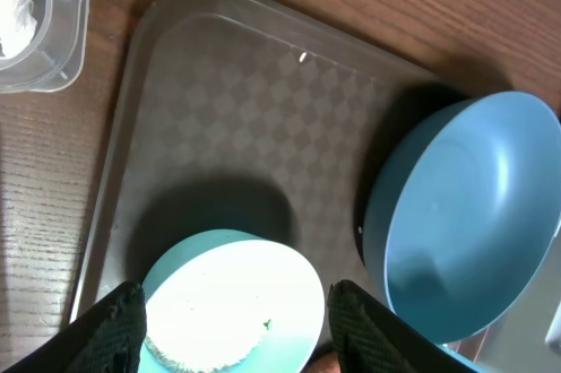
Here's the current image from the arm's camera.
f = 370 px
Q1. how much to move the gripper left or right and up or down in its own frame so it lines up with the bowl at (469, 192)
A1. 0.213 m to the right, 0.091 m down

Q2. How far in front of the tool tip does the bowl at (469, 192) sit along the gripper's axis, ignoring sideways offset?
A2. about 0.216 m

